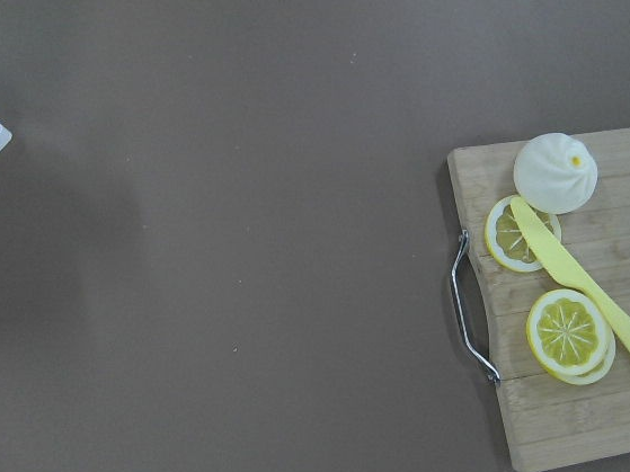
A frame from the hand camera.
Prompt: Please report the distance between the lens and the surface at (x=488, y=15).
Options: 22.7 centimetres | 44.3 centimetres
Response: 44.3 centimetres

Prompt: Measure how far the surface at (x=249, y=9) and the surface at (x=488, y=15) are from each other.
Options: 20.0 centimetres | 64.6 centimetres | 116.1 centimetres | 36.0 centimetres
Response: 20.0 centimetres

Prompt: Which has the lower depth value, the surface at (x=628, y=95) or the surface at (x=413, y=392)?
Options: the surface at (x=628, y=95) | the surface at (x=413, y=392)
Response: the surface at (x=413, y=392)

Prompt: Using depth, how far is the surface at (x=628, y=95) from the surface at (x=333, y=140)?
Options: 11.8 centimetres | 37.8 centimetres | 25.6 centimetres | 17.4 centimetres
Response: 25.6 centimetres

Prompt: depth of the surface at (x=249, y=9)
Options: 90.8 centimetres | 42.7 centimetres
Response: 42.7 centimetres

